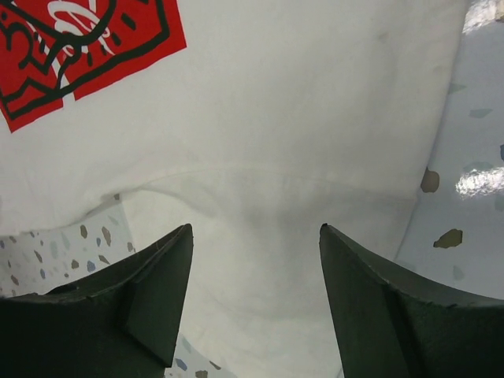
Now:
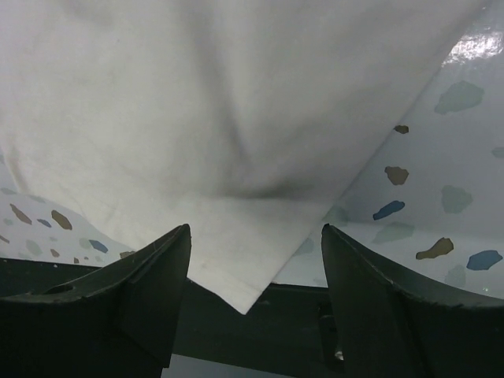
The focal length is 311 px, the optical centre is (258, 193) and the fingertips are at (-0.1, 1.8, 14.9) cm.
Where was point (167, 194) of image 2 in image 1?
[241, 318]
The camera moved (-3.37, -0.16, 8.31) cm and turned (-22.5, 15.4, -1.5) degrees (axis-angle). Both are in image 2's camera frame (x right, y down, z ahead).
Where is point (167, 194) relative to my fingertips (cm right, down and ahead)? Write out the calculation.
In image 1: (241, 318)
Lens distortion: small
Without the rotation = (241, 318) rotated by (22.5, -15.4, 1.5) degrees = (156, 190)
Shift in x = 156 − 167 = -11 px
Pixels from centre = 156 − 258 = -102 px
Depth = (focal length × move right − pixels from centre × move ahead) / shift = (311 × (-3.37) − (-102) × 8.31) / (-11) = (-1048.07 − (-847.62)) / (-11) = -200.45 / (-11) = 18.2 cm
Right of the camera = (x − centre x) × depth / focal length = (167 − 258) × 18.2 / 311 = -5.3 cm
Down from the camera = (y − centre y) × depth / focal length = (194 − 193) × 18.2 / 311 = 0.1 cm
Offset = (right, down, depth) − fingertips = (-5.3, 0.1, 18.2) − (-0.1, 1.8, 14.9) = (-5.2, -1.7, 3.3) cm
Between the fingers? no
